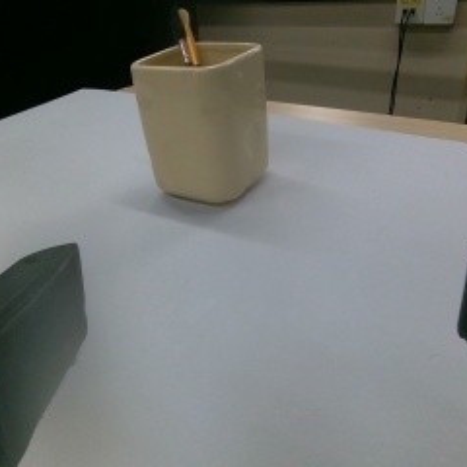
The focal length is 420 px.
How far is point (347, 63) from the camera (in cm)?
148.5
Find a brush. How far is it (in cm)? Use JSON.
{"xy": [187, 37], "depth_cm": 35.0}
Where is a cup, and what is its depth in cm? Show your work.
Position in the image: (203, 121)
Edge pixels: (197, 67), (204, 201)
Size in pixels = √((204 − 197)² + (201 − 67)²) = 134 px
True size ≈ 10.3 cm
Depth = focal length × true size / size in pixels = 420 × 10.3 / 134 = 32.3 cm
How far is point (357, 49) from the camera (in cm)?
144.5
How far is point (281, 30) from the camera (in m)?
1.540
